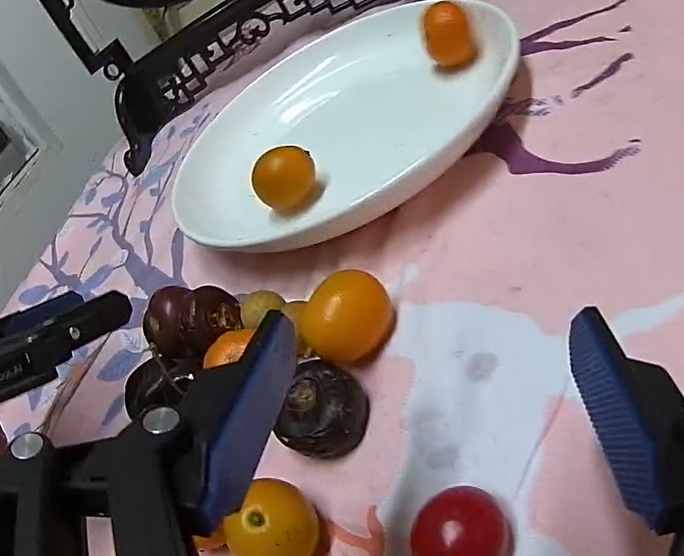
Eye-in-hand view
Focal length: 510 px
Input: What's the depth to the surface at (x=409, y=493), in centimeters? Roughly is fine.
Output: 17 centimeters
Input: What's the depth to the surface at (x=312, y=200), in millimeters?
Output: 308 millimeters
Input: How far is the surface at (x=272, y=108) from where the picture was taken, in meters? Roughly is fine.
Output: 0.41 meters
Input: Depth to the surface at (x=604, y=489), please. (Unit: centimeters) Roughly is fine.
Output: 13 centimeters
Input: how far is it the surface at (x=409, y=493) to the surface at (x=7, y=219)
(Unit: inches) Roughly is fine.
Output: 55 inches
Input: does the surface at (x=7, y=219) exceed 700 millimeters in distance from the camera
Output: yes
